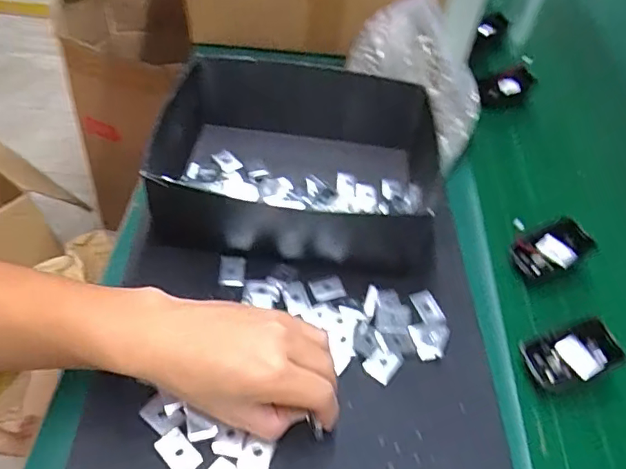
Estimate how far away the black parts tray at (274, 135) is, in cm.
50.8
